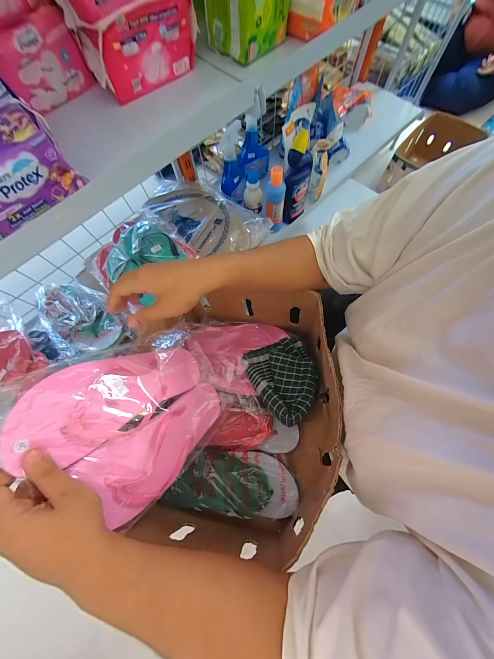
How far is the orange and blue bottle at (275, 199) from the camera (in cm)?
65.3
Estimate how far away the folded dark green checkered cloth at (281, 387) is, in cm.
44.4
